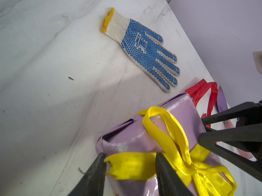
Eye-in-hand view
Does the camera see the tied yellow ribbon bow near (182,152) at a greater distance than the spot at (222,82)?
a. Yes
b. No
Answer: b
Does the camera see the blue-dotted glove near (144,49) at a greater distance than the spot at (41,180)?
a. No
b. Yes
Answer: b
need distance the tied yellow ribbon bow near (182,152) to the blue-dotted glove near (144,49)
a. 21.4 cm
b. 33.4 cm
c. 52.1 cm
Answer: a
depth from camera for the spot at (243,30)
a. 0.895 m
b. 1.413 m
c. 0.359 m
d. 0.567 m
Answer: c
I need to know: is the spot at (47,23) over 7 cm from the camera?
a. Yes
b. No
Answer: a
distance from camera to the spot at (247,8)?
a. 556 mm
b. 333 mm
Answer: b
